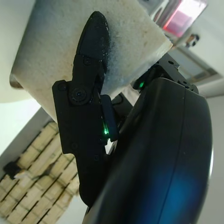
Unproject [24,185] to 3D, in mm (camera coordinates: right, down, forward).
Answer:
(-1676, 1409, 2667)

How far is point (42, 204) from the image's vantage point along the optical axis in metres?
2.62

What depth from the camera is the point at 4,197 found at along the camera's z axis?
8.773 feet

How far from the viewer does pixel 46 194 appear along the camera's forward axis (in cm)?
263.8

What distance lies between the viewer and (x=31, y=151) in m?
2.82

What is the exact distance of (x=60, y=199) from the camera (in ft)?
8.77

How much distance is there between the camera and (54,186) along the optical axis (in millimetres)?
2805

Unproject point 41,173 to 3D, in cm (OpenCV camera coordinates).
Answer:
(-139.3, 121.8, 277.1)

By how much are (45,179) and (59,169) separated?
0.29 meters

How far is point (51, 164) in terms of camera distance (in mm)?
2906

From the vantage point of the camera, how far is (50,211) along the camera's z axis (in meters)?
2.60

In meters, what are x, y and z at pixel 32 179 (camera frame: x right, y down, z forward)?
(-1.519, 1.288, 2.681)

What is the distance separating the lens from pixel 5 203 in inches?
104.24
